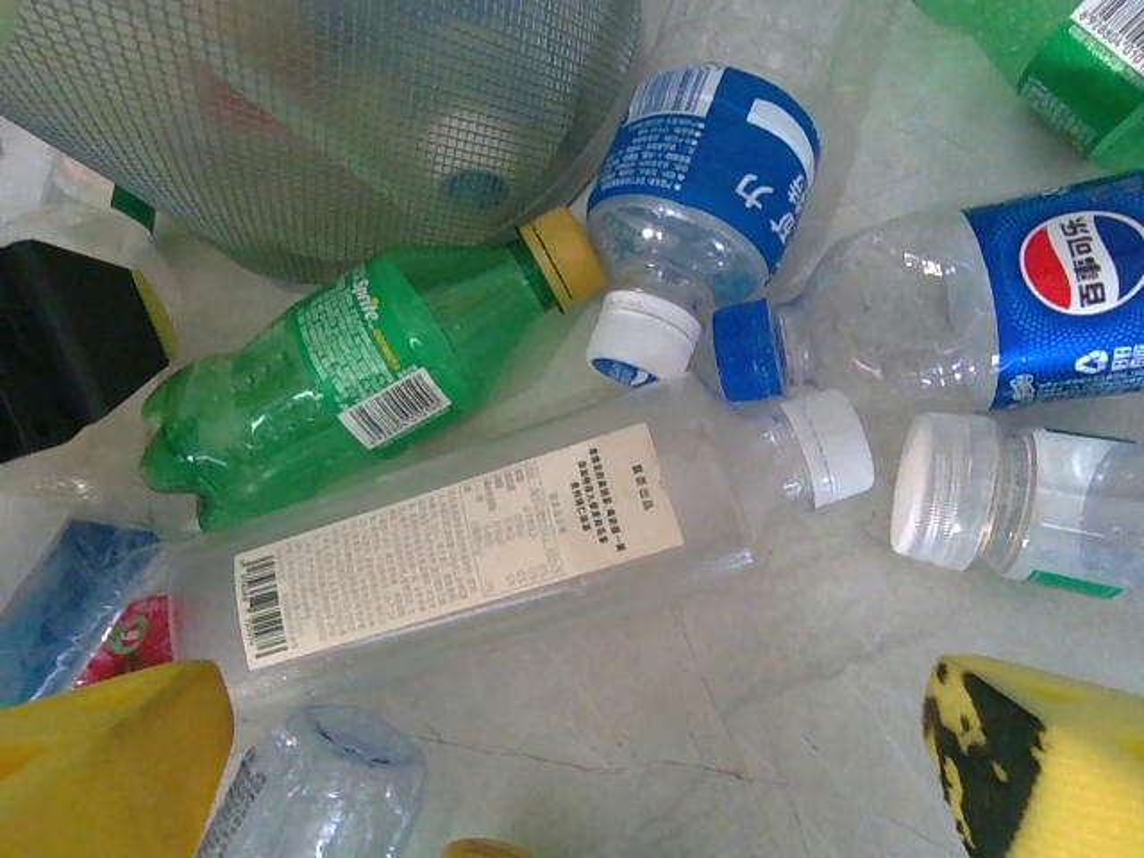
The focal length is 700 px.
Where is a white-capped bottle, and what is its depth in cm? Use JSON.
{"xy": [1017, 503], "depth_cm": 17.1}
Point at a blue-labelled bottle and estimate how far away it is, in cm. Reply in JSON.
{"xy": [706, 163], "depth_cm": 19.5}
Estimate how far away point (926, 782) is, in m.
0.20
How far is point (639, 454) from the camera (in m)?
0.18
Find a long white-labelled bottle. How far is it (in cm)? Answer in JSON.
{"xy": [465, 546], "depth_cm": 18.7}
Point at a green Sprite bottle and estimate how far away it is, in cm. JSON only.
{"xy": [342, 385], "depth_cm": 21.1}
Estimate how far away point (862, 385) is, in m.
0.19
